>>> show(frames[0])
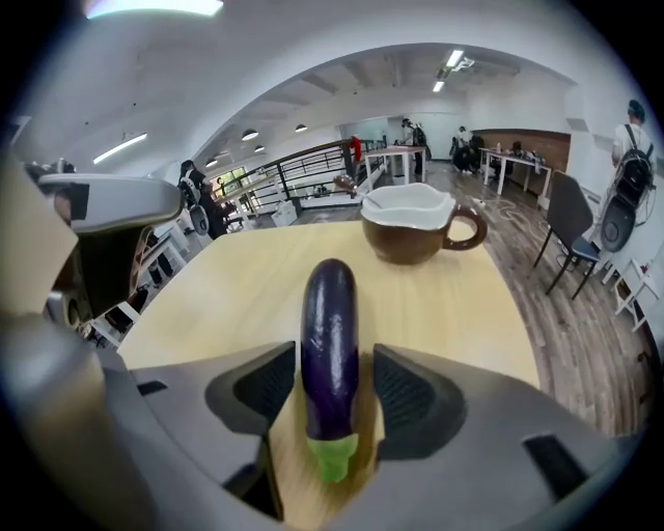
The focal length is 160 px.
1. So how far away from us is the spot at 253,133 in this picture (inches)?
137.5
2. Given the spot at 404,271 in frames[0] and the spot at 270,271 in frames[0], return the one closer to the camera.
spot at 404,271 in frames[0]
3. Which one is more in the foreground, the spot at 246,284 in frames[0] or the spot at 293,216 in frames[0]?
spot at 246,284 in frames[0]
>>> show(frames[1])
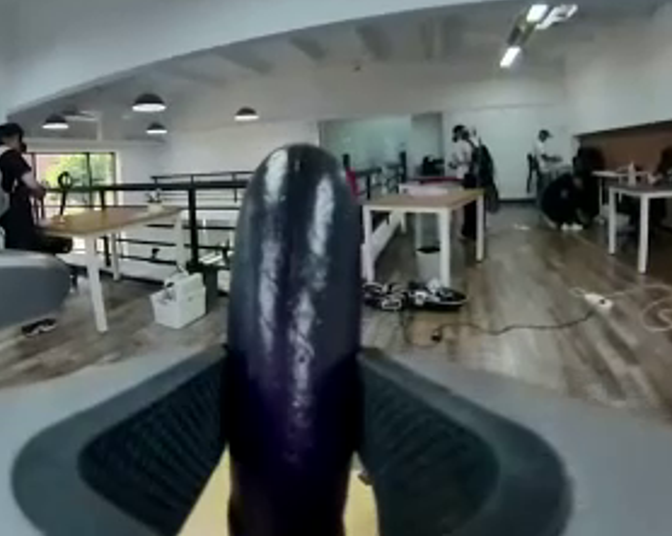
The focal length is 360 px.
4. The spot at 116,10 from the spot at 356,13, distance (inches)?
101.7
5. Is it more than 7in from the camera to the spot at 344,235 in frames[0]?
Yes.
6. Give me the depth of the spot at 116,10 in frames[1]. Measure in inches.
105.4
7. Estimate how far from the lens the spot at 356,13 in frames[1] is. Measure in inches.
87.5
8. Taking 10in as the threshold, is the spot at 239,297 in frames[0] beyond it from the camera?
No.
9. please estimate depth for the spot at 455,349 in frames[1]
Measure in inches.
87.4
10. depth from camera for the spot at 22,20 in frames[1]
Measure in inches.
120.0
